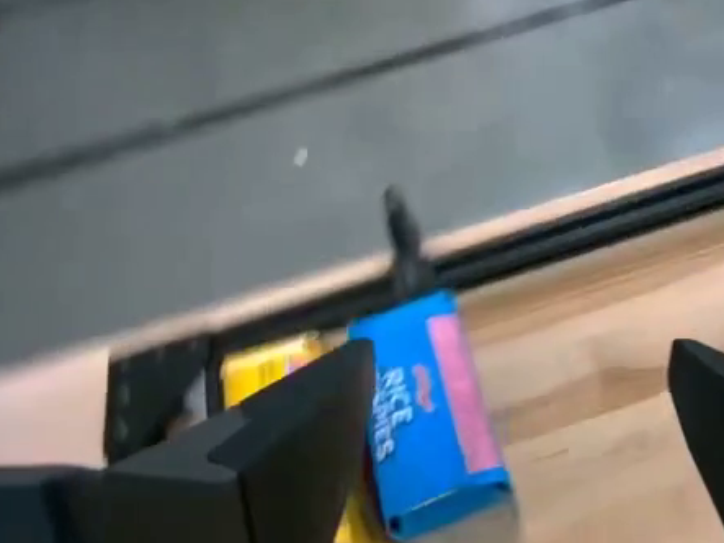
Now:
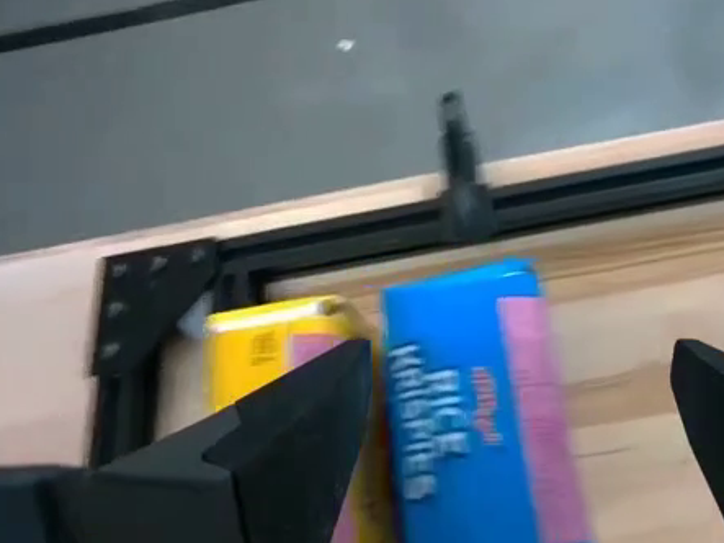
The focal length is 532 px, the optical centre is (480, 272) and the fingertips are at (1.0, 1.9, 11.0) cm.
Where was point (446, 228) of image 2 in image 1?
[398, 292]
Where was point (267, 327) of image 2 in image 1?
[268, 360]
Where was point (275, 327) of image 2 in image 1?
[274, 360]
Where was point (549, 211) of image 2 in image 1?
[482, 269]
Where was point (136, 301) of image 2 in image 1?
[141, 389]
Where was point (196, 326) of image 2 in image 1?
[195, 400]
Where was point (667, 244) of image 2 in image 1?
[579, 283]
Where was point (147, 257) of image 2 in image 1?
[150, 350]
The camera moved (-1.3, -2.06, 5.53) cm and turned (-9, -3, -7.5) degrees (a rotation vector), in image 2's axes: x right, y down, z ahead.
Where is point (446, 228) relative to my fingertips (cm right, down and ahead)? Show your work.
Match in image 1: (398, 292)
Lens distortion: small
Corrected for the turn = (398, 292) rotated by (9, 3, 7.5) degrees = (429, 199)
Disparity in y = 199 - 228 = -29 px
Pixels from centre = 199 - 272 = -73 px
Depth = (focal length * move down - pixels from centre * move ahead) / disparity = (532 * (-2.06) - (-73) * 5.53) / (-29) = (-1095.92 - (-403.69)) / (-29) = -692.23 / (-29) = 23.9 cm
Right of the camera = (x - centre x) * depth / focal length = (446 - 480) * 23.9 / 532 = -1.5 cm
Down from the camera = (y - centre y) * depth / focal length = (228 - 272) * 23.9 / 532 = -2.0 cm
Offset = (right, down, depth) - fingertips = (-1.5, -2.0, 23.9) - (1.0, 1.9, 11.0) = (-2.5, -3.9, 12.9) cm
Would the fingertips close on that exact spot? no
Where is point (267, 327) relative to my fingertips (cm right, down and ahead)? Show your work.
Match in image 1: (268, 360)
Lens distortion: small
Corrected for the turn = (268, 360) rotated by (9, 3, 7.5) degrees = (297, 249)
Disparity in y = 249 - 327 = -78 px
Pixels from centre = 249 - 272 = -23 px
Depth = (focal length * move down - pixels from centre * move ahead) / disparity = (532 * (-2.06) - (-23) * 5.53) / (-78) = (-1095.92 - (-127.19)) / (-78) = -968.73 / (-78) = 12.4 cm
Right of the camera = (x - centre x) * depth / focal length = (267 - 480) * 12.4 / 532 = -5.0 cm
Down from the camera = (y - centre y) * depth / focal length = (327 - 272) * 12.4 / 532 = 1.3 cm
Offset = (right, down, depth) - fingertips = (-5.0, 1.3, 12.4) - (1.0, 1.9, 11.0) = (-6.0, -0.6, 1.4) cm
Would the fingertips close on that exact spot? no
